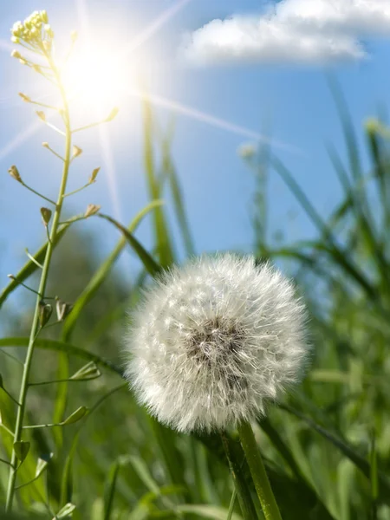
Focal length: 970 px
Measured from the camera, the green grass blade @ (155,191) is 403 millimetres away.
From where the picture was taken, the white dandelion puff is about 252 millimetres away.
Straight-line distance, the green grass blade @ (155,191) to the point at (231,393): 172 millimetres.
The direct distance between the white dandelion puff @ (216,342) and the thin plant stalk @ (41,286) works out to 47 millimetres.
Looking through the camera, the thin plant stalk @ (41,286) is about 244 millimetres away.
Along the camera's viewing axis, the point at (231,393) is 245 millimetres out.
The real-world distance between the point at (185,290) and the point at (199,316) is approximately 10 millimetres.
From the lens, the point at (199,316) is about 256 millimetres away.
